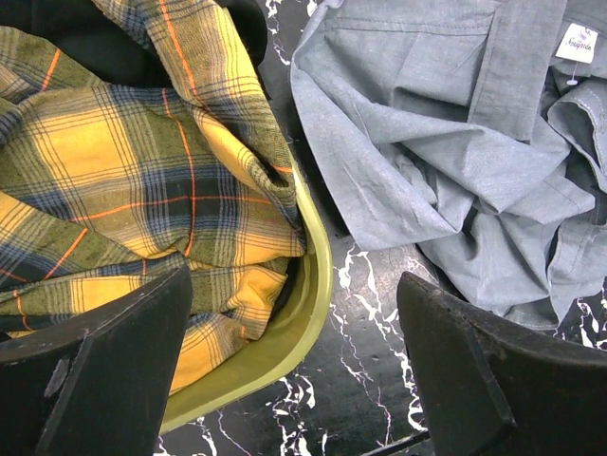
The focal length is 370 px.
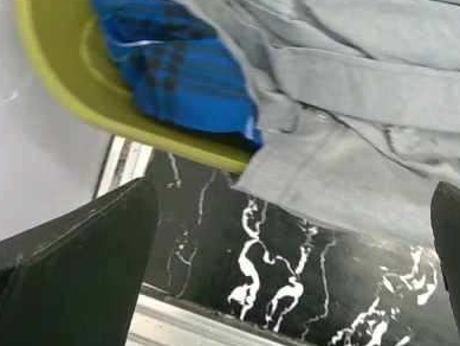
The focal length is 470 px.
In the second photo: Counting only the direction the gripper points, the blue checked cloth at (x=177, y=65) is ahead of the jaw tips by 0.112 metres.
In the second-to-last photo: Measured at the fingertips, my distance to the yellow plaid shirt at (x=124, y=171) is 0.188 metres.
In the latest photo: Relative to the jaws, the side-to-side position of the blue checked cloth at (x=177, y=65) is 0.066 metres to the left.
